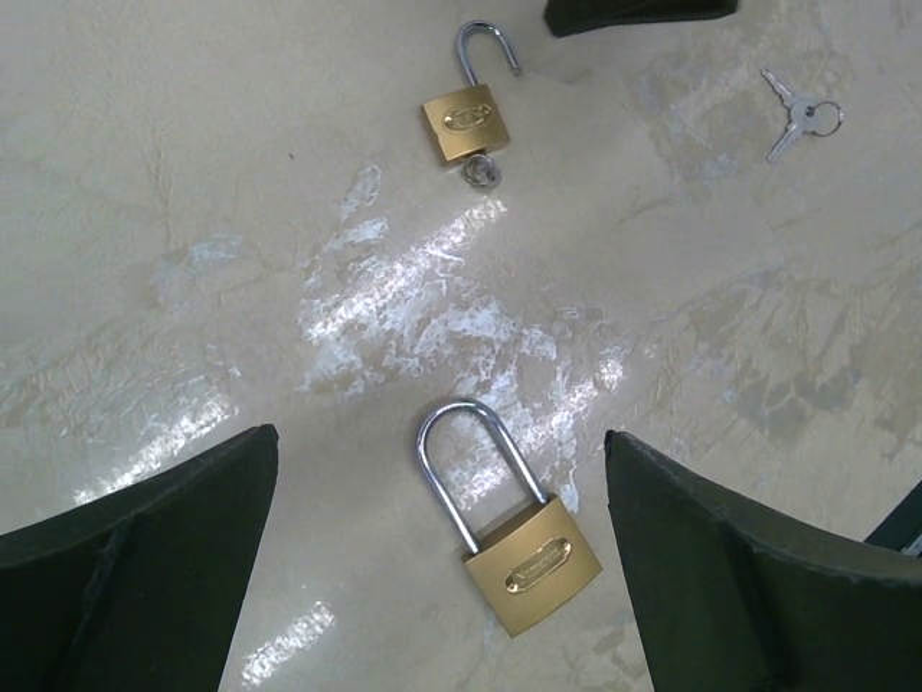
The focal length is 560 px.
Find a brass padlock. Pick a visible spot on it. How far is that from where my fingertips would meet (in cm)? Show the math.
Where the fingertips would meet: at (439, 443), depth ~ 14.8 cm
Brass padlock: at (529, 565), depth ~ 26.9 cm
Ahead = object depth - fingertip depth = 26.9 - 14.8 = 12.1 cm
Right of the fingertips ~ 3.7 cm
Down from the fingertips ~ 7.9 cm
Distance = sqrt(ahead**2 + right**2 + down**2) = sqrt(12.1**2 + 3.7**2 + 7.9**2) = 14.9 cm
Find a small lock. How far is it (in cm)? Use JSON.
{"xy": [466, 121], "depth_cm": 27.5}
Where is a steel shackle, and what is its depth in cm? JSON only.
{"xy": [487, 417], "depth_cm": 27.9}
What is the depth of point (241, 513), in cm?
12.3
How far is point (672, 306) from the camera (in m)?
0.307
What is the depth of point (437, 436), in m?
0.278
